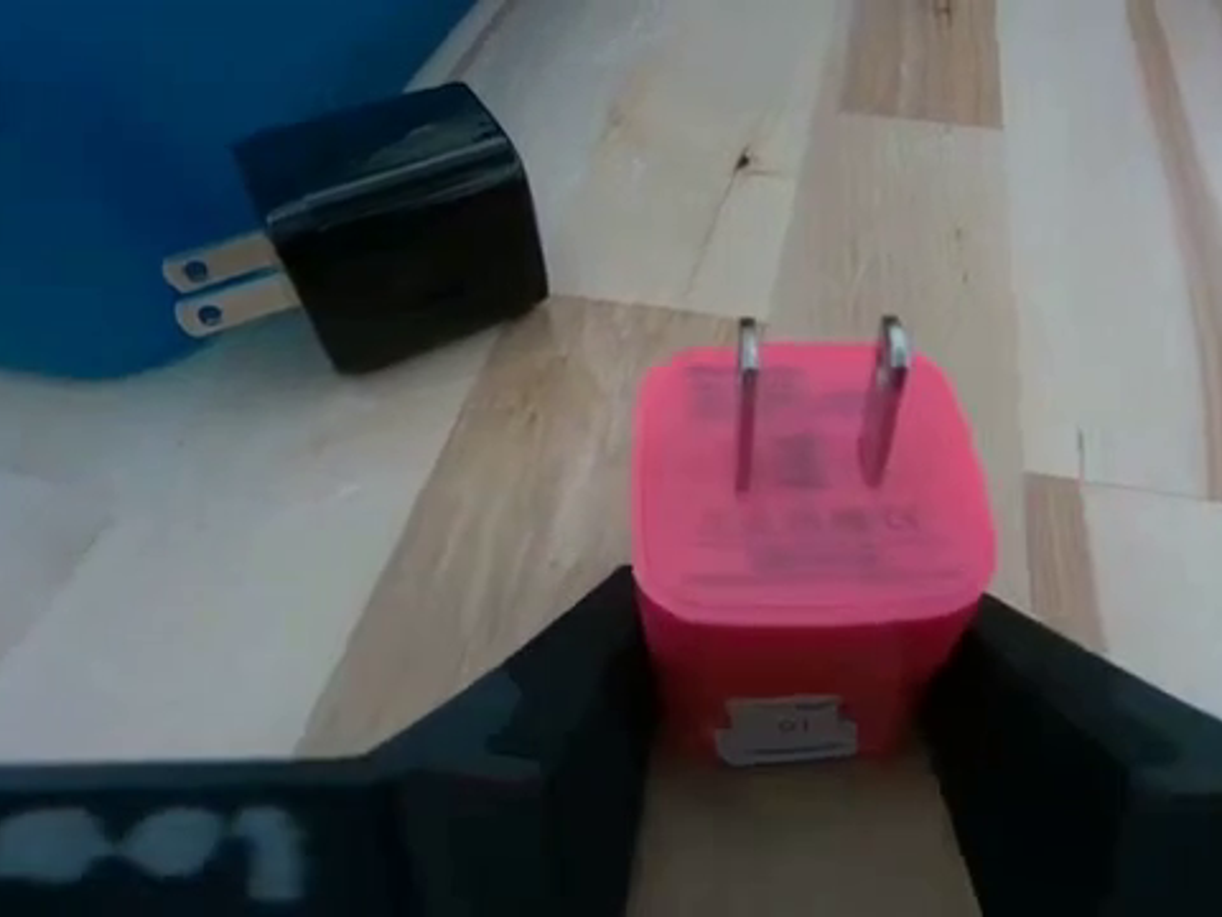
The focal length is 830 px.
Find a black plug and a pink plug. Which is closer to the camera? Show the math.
Black plug: pixel (383, 222), depth ~ 12.1 cm
Pink plug: pixel (808, 566), depth ~ 7.4 cm
Comparison: 7.4 < 12.1
Closer to the camera: pink plug
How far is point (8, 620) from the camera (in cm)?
10.4
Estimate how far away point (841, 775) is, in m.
0.10
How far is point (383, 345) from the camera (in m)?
0.13
